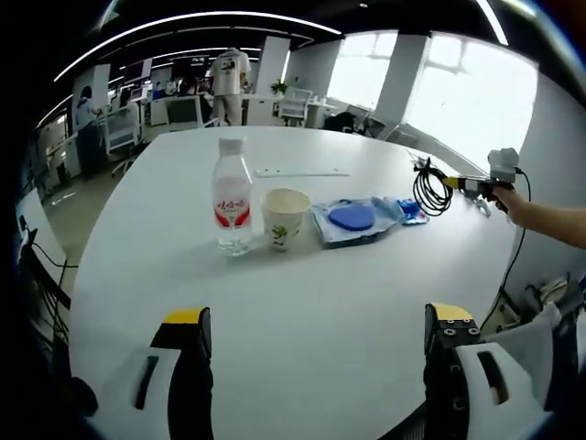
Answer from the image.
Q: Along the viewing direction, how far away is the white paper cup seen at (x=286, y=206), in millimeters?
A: 299
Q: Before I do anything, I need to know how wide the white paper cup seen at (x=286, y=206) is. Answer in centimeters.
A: 6.2
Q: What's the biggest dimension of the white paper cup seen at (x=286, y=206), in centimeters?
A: 9.1
